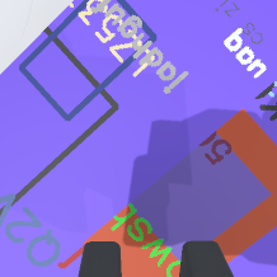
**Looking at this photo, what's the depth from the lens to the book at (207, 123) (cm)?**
11.3cm from the camera.

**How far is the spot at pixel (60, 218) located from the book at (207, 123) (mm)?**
Approximately 50mm.

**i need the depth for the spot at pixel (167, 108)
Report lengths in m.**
The spot at pixel (167, 108) sits about 0.113m away.

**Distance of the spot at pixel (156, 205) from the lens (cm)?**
About 11.7cm from the camera.

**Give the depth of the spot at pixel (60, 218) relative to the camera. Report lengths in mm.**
It's 120mm away.

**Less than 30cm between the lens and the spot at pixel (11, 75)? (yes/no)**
Yes.

